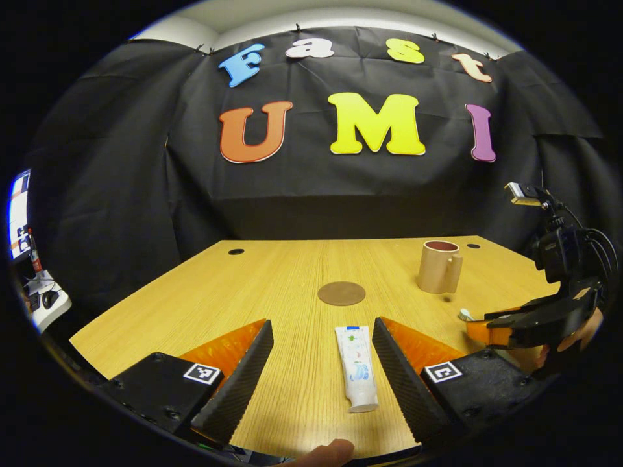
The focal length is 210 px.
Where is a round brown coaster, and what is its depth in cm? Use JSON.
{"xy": [342, 292], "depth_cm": 37.2}
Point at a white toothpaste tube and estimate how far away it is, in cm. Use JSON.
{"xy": [357, 370], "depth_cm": 17.5}
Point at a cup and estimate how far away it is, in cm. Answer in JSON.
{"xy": [439, 266], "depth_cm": 32.1}
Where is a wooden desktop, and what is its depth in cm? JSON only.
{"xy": [276, 279], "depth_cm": 42.6}
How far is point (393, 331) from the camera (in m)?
0.121
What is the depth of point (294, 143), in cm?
66.2
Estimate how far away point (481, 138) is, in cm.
58.0
